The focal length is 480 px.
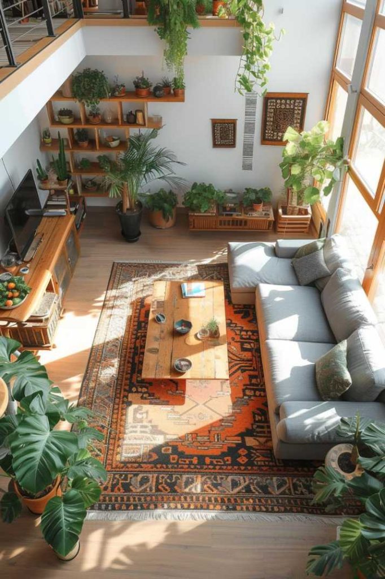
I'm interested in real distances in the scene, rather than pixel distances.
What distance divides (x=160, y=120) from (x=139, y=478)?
470 cm

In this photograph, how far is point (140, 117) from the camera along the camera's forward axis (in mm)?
6449

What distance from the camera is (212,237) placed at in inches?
276

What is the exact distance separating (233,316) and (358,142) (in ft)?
7.86

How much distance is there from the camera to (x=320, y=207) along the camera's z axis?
6758 mm

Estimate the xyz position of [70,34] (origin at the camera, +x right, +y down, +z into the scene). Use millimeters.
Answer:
(-1241, -2600, 4875)

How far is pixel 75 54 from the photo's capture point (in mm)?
5129

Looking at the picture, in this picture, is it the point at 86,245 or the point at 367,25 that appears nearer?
the point at 367,25

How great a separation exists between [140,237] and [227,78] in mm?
2452

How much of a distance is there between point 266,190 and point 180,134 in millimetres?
1461

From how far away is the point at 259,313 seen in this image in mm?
5207

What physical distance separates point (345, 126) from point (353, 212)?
98 centimetres

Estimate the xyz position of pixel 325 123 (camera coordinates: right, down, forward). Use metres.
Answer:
(1.57, -1.96, 5.65)

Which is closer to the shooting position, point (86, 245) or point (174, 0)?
point (174, 0)

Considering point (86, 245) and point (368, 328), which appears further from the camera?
point (86, 245)

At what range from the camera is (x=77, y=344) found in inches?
207

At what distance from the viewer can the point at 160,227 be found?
23.5 ft

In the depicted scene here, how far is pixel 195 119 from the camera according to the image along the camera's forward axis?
21.9 ft

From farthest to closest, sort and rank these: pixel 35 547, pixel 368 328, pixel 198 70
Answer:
pixel 198 70 → pixel 368 328 → pixel 35 547

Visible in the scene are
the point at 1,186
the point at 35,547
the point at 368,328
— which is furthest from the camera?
the point at 1,186

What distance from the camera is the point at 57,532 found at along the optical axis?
296 cm

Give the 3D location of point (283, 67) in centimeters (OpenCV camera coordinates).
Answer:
(119, -290, 623)

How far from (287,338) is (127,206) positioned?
311 cm
